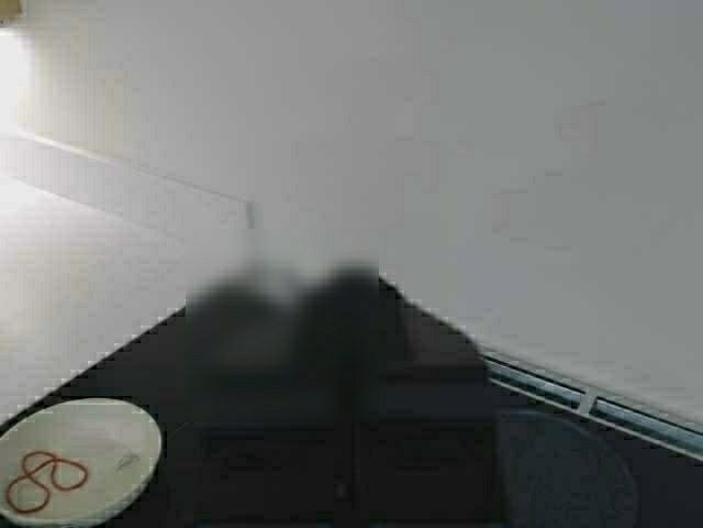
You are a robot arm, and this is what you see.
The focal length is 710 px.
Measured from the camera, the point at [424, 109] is 0.814 meters away.
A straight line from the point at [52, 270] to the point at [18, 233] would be 0.155 meters long.
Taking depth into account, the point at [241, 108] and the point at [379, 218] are 0.244 meters apart.
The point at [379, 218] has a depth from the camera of 0.912 meters.
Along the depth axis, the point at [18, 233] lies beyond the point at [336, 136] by 0.262 meters.
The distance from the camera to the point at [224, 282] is 1.039 meters.
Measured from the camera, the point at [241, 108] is 0.955 meters away.
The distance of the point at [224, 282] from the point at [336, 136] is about 0.296 meters.
